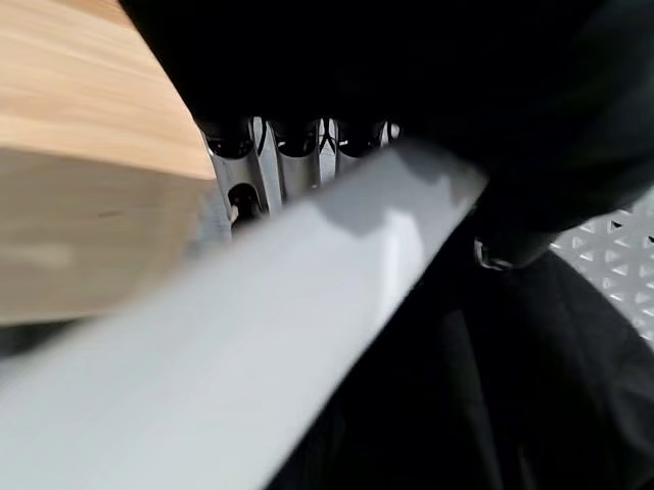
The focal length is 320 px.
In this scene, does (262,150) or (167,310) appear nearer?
(167,310)

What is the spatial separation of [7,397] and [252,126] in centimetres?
8.7

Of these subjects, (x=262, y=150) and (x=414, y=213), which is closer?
(x=414, y=213)

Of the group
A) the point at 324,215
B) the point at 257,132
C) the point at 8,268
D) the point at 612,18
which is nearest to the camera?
the point at 612,18

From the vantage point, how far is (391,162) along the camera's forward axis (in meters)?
0.07

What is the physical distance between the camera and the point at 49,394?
0.151 feet

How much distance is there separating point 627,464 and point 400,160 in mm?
109

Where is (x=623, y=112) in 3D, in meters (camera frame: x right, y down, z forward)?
(0.044, -0.023, 0.048)

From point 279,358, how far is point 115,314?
1.07 inches

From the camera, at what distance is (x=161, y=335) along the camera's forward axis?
4.9 cm

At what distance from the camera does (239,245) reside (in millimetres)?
59

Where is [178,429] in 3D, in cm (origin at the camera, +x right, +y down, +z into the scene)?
(-2.2, 2.4, 4.6)

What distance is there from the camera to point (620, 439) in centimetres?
9.2

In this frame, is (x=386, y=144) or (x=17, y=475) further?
(x=386, y=144)

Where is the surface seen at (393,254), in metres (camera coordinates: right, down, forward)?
(0.012, -0.002, 0.063)

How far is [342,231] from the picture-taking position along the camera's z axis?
0.06 m

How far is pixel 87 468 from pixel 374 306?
0.160ft

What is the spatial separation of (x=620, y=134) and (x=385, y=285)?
0.04 m

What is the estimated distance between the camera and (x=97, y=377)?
47 mm

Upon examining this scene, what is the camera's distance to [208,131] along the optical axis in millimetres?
90

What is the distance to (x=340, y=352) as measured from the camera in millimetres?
60

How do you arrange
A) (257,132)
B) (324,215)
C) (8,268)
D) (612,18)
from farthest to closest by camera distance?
1. (8,268)
2. (257,132)
3. (324,215)
4. (612,18)
